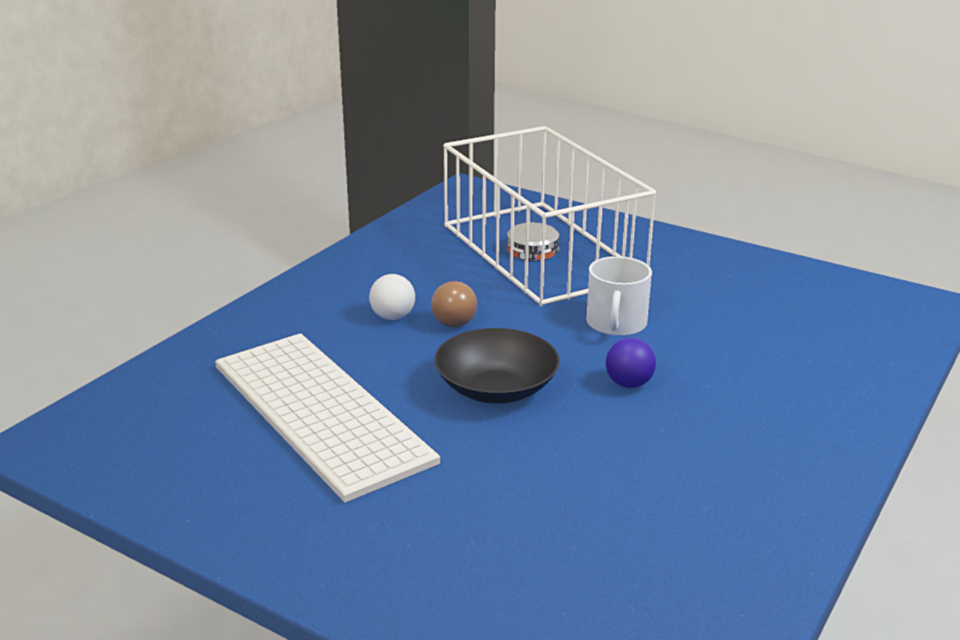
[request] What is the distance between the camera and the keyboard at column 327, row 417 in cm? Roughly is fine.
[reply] 139
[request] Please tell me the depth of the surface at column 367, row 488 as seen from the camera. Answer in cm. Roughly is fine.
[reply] 128
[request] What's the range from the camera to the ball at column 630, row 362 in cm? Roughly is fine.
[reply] 144
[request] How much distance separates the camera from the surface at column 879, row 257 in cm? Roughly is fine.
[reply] 354
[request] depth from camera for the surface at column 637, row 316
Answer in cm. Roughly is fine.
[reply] 160
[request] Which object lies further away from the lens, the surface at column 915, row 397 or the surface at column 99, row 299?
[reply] surface at column 99, row 299
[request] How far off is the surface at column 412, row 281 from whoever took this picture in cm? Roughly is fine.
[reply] 175
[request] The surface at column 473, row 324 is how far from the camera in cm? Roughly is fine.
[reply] 163
